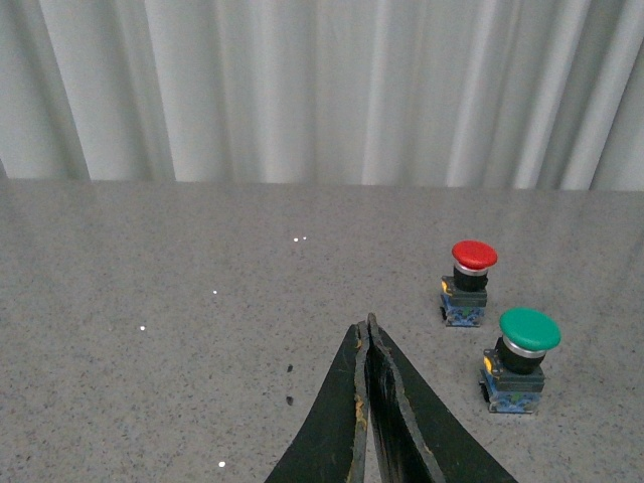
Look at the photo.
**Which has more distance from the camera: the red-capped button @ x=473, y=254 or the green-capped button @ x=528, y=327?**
red-capped button

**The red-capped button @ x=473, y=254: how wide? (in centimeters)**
3.6

